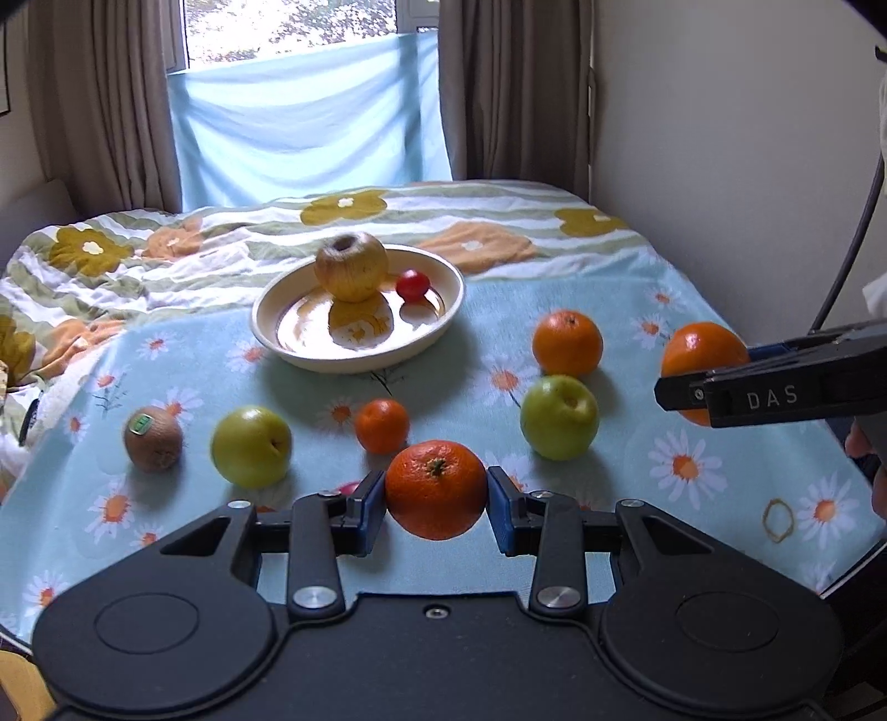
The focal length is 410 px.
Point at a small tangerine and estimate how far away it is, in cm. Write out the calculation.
Position in the image: (382, 425)
Edge pixels: (359, 442), (407, 413)
Size in the image = sqrt((407 - 359)^2 + (442 - 413)^2) = 56 px
Physical size ≈ 3.6 cm
Distance = focal length * physical size / size in the image = 410 * 3.6 / 56 = 26.4 cm
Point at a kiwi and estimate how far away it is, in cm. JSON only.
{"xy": [152, 437], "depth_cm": 24.3}
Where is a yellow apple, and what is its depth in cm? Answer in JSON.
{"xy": [350, 266], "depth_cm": 36.0}
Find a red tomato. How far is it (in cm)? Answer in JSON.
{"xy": [412, 284], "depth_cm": 38.4}
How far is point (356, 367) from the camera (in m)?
0.311
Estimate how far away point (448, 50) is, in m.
1.075
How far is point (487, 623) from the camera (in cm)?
5.7
